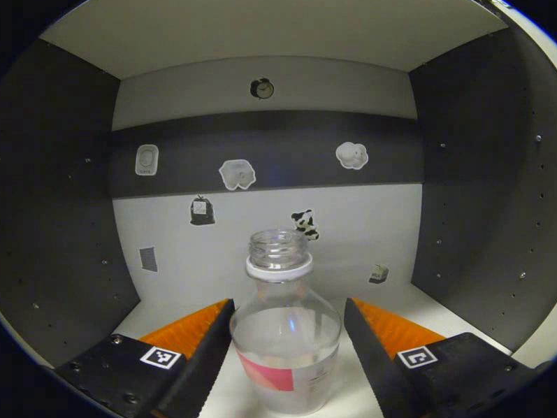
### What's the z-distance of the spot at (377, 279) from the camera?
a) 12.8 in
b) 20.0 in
a

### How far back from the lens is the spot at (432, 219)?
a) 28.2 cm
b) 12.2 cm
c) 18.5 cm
a

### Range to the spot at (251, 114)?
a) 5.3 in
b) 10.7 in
b

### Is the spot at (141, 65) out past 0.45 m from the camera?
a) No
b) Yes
a

